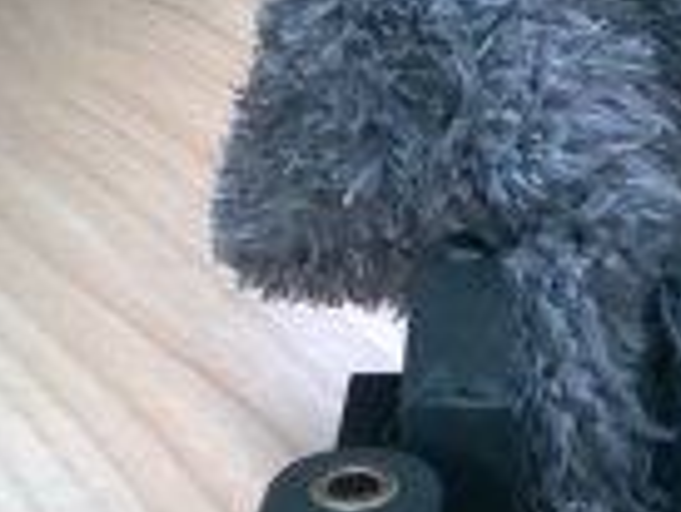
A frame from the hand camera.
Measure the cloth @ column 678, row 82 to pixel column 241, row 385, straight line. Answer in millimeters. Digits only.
124
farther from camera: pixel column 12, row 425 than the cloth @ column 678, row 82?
Yep.
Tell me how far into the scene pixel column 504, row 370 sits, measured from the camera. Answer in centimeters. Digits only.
7.8
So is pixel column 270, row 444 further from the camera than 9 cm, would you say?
Yep.
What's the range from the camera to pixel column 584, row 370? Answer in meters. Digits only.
0.086
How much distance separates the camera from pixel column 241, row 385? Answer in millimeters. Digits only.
203
